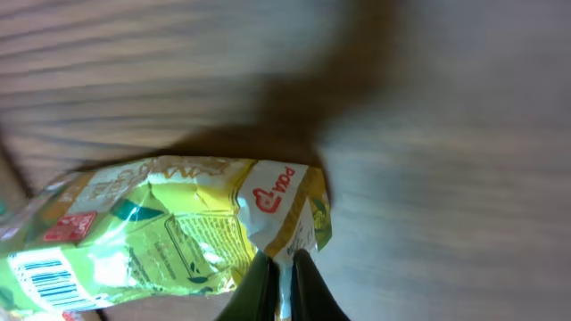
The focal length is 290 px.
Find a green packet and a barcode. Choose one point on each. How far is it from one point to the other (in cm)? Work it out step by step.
Green packet: pixel (152, 226), depth ≈ 10.7 cm
Barcode: pixel (52, 288), depth ≈ 11.2 cm
Difference in the image plane ≈ 4.9 cm
Depth difference = 11.2 - 10.7 = 0.5 cm
Straight-line distance = sqrt(difference in the image plane^2 + depth difference^2) = sqrt(4.9^2 + 0.5^2) = 4.9 cm
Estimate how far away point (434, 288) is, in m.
0.142
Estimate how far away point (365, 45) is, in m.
0.091
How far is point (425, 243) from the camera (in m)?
0.129
